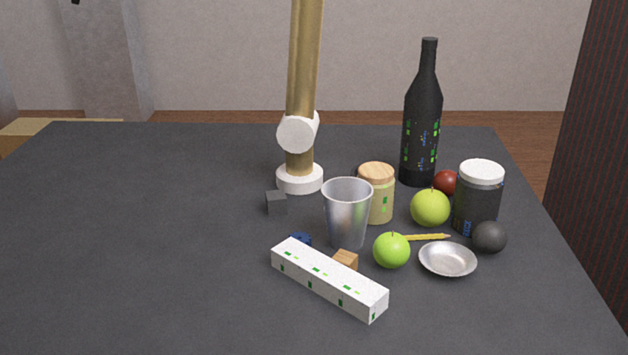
camera to the bottle @ <421, 121> longer than camera to the jar @ <476, 194>? Return a boolean. -> true
camera to point <171, 333> longer than camera to point <21, 248>? Return a boolean. -> false
camera to the pencil @ <426, 237> longer than camera to point <201, 129>? Return a boolean. -> false
camera to point <518, 312> longer than camera to point <306, 60>? Return a boolean. -> false
depth from camera for the cup @ <346, 214> -> Somewhere near 0.822 metres.
How much distance separates the camera from point <304, 244>? -> The camera is 0.834 metres from point <304, 244>.
Distance of point <112, 256> from the lens? -> It's about 0.867 metres away.
